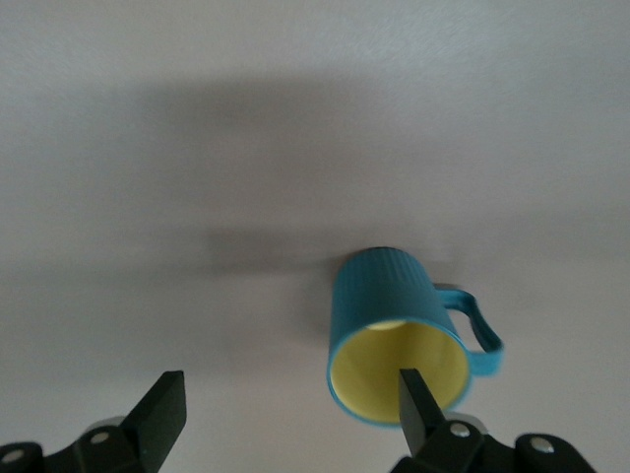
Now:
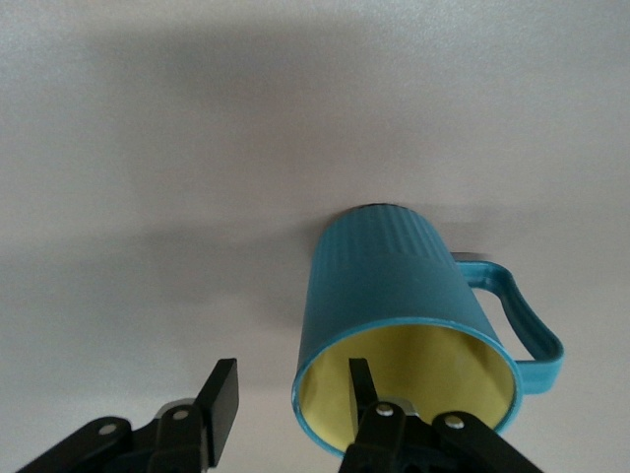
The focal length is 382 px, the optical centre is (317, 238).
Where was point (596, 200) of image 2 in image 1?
[535, 248]
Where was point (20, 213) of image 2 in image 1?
[123, 245]
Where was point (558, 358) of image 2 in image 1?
[501, 351]
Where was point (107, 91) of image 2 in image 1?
[201, 165]
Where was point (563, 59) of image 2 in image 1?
[505, 156]
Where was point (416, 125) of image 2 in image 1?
[409, 194]
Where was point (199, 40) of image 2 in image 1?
[266, 137]
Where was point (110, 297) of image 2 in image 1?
[178, 309]
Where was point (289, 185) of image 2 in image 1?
[319, 232]
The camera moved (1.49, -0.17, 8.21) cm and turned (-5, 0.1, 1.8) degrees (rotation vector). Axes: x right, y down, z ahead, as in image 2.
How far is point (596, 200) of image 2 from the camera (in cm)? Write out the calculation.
Same point in image 1: (535, 248)
Lens distortion: small
Without the rotation = (535, 248) rotated by (5, -0.1, -1.8) degrees = (534, 208)
Disparity in x = 534 - 596 = -62 px
Pixels from centre = 534 - 317 = 217 px
Depth = (focal length · move right - pixels from centre · move ahead) / disparity = (382 · 1.49 - 217 · 8.21) / (-62) = (569.18 - 1781.57) / (-62) = -1212.39 / (-62) = 19.6 cm
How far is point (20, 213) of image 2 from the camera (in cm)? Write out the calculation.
Same point in image 1: (123, 245)
Lens distortion: small
Without the rotation = (123, 245) rotated by (5, -0.1, -1.8) degrees = (122, 218)
Disparity in x = 122 - 20 = 102 px
Pixels from centre = 122 - 317 = -195 px
Depth = (focal length · move right - pixels from centre · move ahead) / disparity = (382 · 1.49 - (-195) · 8.21) / 102 = (569.18 - (-1600.95)) / 102 = 2170.13 / 102 = 21.3 cm
